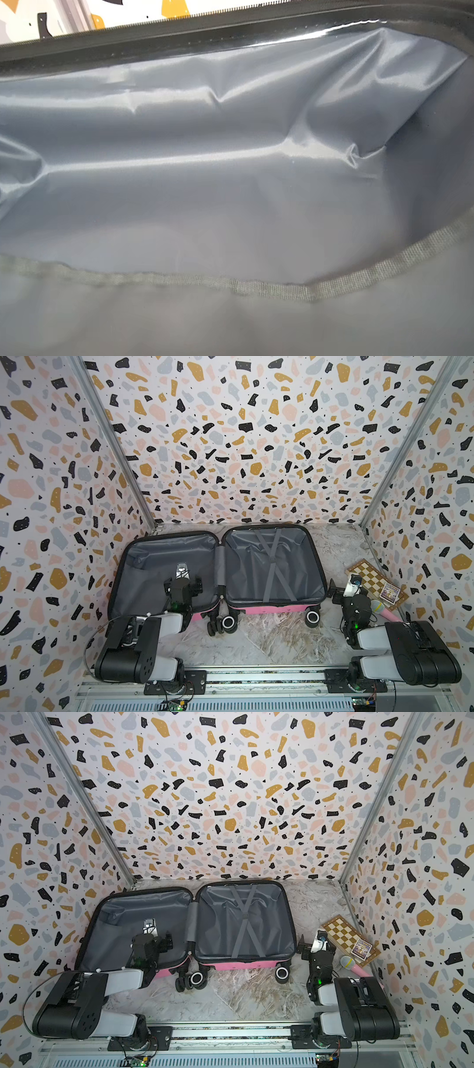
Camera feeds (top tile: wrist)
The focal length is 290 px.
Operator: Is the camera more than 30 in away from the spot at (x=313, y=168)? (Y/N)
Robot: N
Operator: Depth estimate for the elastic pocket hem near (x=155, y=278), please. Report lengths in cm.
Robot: The distance between the lens and the elastic pocket hem near (x=155, y=278) is 20 cm.
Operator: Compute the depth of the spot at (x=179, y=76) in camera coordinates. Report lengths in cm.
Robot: In camera coordinates, the spot at (x=179, y=76) has a depth of 24 cm.
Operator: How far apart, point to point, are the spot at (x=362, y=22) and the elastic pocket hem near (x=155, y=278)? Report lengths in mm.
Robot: The spot at (x=362, y=22) and the elastic pocket hem near (x=155, y=278) are 216 mm apart.
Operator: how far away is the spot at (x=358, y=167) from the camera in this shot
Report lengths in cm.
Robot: The spot at (x=358, y=167) appears at a camera distance of 27 cm.
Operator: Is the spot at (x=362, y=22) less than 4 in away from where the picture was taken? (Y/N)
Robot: N
